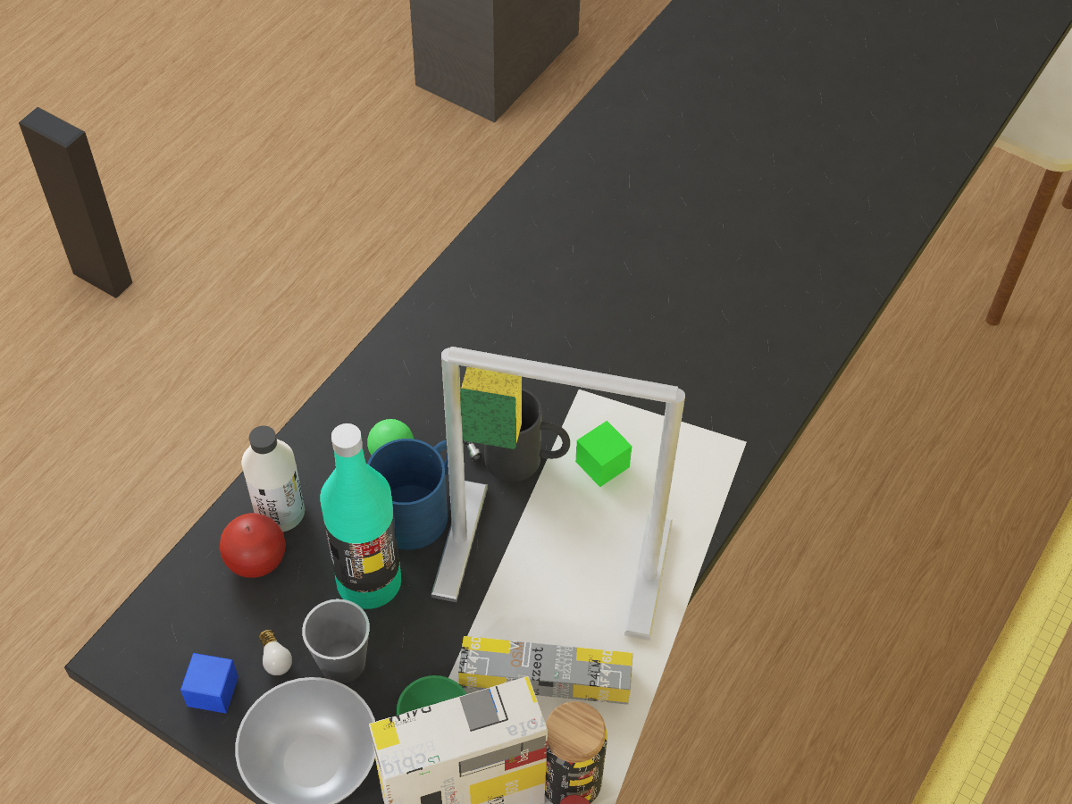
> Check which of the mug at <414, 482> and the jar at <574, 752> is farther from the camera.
the mug
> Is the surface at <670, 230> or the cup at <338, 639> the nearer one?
the cup at <338, 639>
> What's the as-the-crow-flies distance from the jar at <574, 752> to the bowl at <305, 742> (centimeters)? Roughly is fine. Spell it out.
thirty-three centimetres
